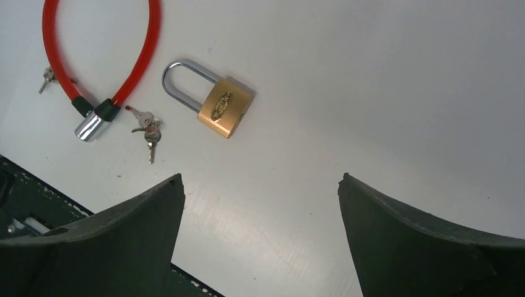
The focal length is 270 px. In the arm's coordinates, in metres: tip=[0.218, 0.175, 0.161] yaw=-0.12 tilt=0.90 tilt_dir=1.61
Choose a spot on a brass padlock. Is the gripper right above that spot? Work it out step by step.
Brass padlock: at (221, 111)
Going straight down, the gripper lands at: (289, 162)
Error right in the image ≈ -0.078 m
Error up in the image ≈ 0.058 m
Image right, in the arm's axes = (cos(yaw), sin(yaw)) = (cos(-0.12), sin(-0.12)) = (0.993, -0.120)
Image up, in the arm's axes = (-sin(yaw), cos(yaw)) = (0.120, 0.993)
Move = error right * image right + error up * image up = -0.078 * (0.993, -0.120) + 0.058 * (0.120, 0.993) = (-0.070, 0.067) m
New position = tip + move = (0.218, 0.175) + (-0.070, 0.067) = (0.148, 0.242) m
Length of the move = sqrt((-0.070)^2 + 0.067^2) = 0.097 m
Lined up (within 0.02 m)? 0.097 >= 0.02, so no
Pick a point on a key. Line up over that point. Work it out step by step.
Key: at (151, 137)
Going straight down, the gripper lands at: (289, 162)
Error right in the image ≈ -0.173 m
Error up in the image ≈ 0.030 m
Image right, in the arm's axes = (cos(yaw), sin(yaw)) = (cos(-0.12), sin(-0.12)) = (0.993, -0.120)
Image up, in the arm's axes = (-sin(yaw), cos(yaw)) = (0.120, 0.993)
Move = error right * image right + error up * image up = -0.173 * (0.993, -0.120) + 0.030 * (0.120, 0.993) = (-0.168, 0.051) m
New position = tip + move = (0.218, 0.175) + (-0.168, 0.051) = (0.050, 0.226) m
Length of the move = sqrt((-0.168)^2 + 0.051^2) = 0.176 m
Lined up before moving (within 0.02 m)? 0.176 >= 0.02, so no
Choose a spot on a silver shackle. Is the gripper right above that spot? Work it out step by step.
Silver shackle: at (186, 63)
Going straight down, the gripper lands at: (289, 162)
Error right in the image ≈ -0.127 m
Error up in the image ≈ 0.122 m
Image right, in the arm's axes = (cos(yaw), sin(yaw)) = (cos(-0.12), sin(-0.12)) = (0.993, -0.120)
Image up, in the arm's axes = (-sin(yaw), cos(yaw)) = (0.120, 0.993)
Move = error right * image right + error up * image up = -0.127 * (0.993, -0.120) + 0.122 * (0.120, 0.993) = (-0.111, 0.136) m
New position = tip + move = (0.218, 0.175) + (-0.111, 0.136) = (0.107, 0.311) m
Length of the move = sqrt((-0.111)^2 + 0.136^2) = 0.176 m
Lined up (within 0.02 m)? 0.176 >= 0.02, so no
